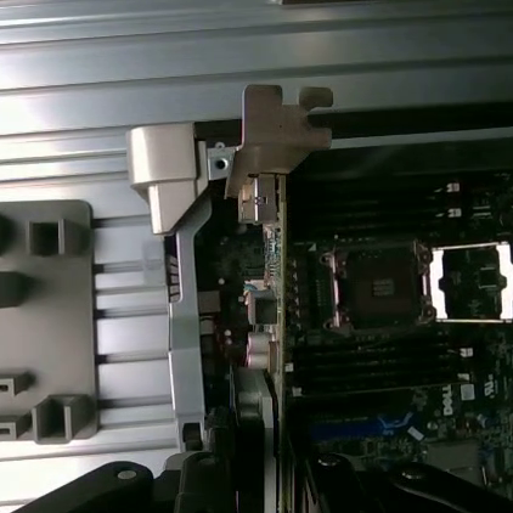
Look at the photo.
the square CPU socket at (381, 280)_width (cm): 7.9
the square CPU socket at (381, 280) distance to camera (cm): 40.2
